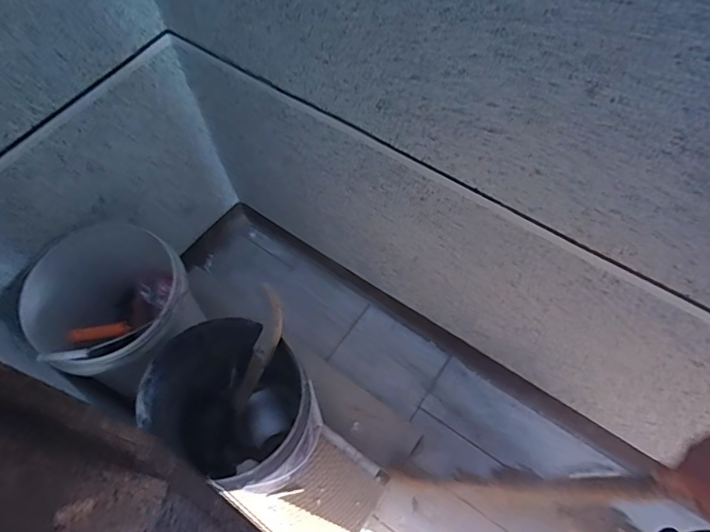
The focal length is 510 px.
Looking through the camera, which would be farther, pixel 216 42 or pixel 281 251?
pixel 281 251

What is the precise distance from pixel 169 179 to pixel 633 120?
3.260 ft

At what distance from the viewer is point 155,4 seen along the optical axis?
3.053ft

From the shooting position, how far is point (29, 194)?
0.939 m

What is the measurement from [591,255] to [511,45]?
0.333m

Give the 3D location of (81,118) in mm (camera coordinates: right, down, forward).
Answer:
(-512, -276, 949)

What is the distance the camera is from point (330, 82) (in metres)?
0.796

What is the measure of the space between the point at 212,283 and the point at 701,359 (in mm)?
1173

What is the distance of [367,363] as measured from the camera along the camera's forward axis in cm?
133.0

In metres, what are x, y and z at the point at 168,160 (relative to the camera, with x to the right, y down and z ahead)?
(-0.433, -0.245, 1.177)

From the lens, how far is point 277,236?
1514 mm

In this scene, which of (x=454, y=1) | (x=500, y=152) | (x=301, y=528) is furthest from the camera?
(x=301, y=528)

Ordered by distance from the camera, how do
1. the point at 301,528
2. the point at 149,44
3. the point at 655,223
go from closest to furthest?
the point at 655,223, the point at 149,44, the point at 301,528

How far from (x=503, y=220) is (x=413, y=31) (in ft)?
1.046

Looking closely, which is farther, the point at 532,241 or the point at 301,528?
the point at 301,528

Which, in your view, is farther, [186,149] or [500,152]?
[186,149]

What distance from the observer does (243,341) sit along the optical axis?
1001 mm

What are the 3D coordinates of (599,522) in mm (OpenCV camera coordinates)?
(541, 567, 1121)

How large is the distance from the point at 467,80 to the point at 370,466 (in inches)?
34.86

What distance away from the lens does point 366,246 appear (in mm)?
1167

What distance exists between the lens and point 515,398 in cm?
129.0

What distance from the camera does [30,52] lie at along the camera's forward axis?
0.811 metres

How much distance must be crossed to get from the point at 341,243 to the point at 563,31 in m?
0.796
